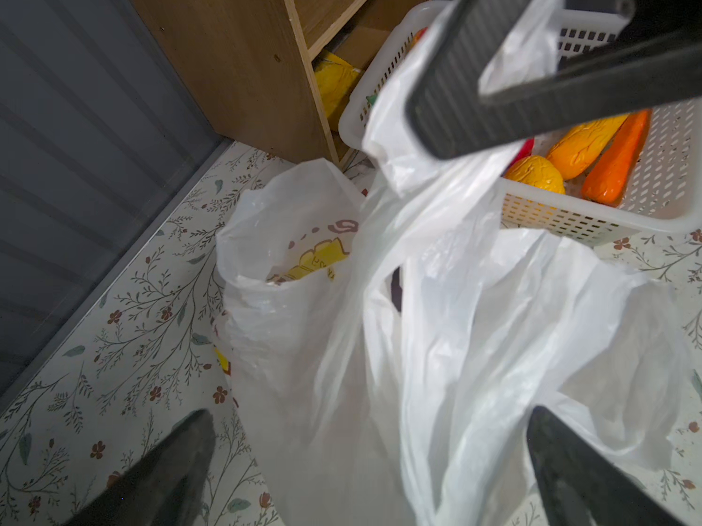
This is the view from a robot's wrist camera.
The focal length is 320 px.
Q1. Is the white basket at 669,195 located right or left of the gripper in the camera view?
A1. right

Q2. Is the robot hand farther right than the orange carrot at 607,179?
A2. No

